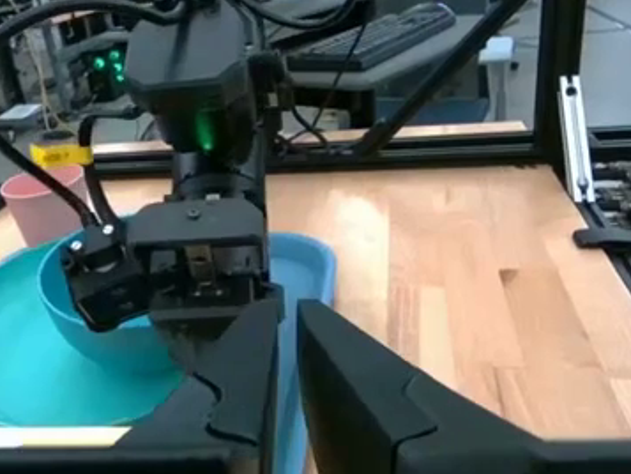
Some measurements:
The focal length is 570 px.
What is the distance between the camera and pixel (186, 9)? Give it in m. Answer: About 0.304 metres
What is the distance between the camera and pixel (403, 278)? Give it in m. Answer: About 0.552 metres
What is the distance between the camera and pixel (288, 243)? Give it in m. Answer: About 0.586 metres
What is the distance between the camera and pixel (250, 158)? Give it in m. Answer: About 0.345 metres
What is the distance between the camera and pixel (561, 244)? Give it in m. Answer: About 0.591 metres
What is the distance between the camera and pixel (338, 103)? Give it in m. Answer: About 1.018 metres
